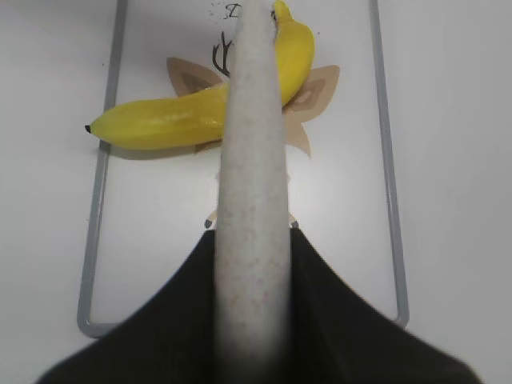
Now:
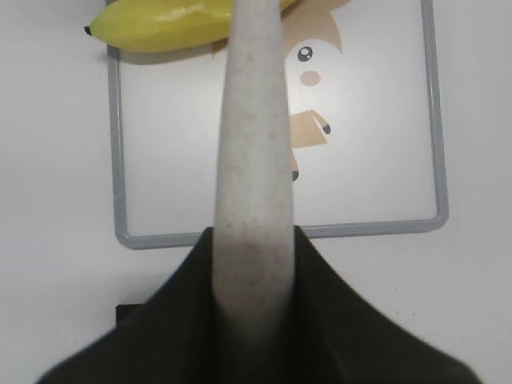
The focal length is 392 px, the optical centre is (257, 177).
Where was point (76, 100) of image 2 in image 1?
[63, 187]
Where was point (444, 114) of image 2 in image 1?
[401, 220]
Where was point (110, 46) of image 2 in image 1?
[103, 142]
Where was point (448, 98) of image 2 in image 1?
[404, 206]
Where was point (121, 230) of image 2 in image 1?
[83, 316]
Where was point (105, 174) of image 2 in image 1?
[79, 259]
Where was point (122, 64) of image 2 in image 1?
[111, 157]
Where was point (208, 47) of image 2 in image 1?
[192, 148]
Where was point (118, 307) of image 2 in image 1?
out of view
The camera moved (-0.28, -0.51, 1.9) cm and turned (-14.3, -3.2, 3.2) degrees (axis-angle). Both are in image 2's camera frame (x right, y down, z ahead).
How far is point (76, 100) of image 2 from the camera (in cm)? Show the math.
Match in image 1: (63, 187)
Lens distortion: small
Corrected for the turn = (63, 187) rotated by (14.3, 3.2, -3.2) degrees = (84, 99)
Shift in x = 84 - 76 = 8 px, too small to triangulate
Depth by eye: about 26.7 cm
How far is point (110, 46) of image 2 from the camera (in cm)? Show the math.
Match in image 1: (103, 142)
Lens distortion: small
Corrected for the turn = (103, 142) rotated by (14.3, 3.2, -3.2) degrees = (116, 49)
Shift in x = 116 - 110 = 6 px, too small to triangulate
Depth by eye: about 26.4 cm
